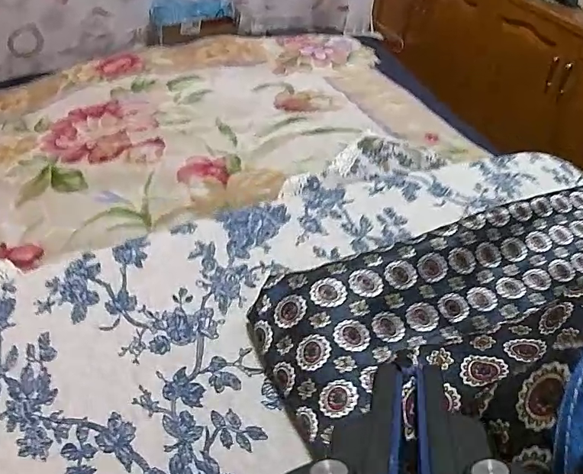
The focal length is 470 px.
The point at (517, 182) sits 34.2 cm from the camera.
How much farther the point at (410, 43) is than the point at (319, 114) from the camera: 87.2 cm.
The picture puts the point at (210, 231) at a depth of 28.4 cm.
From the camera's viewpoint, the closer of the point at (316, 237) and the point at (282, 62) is the point at (316, 237).
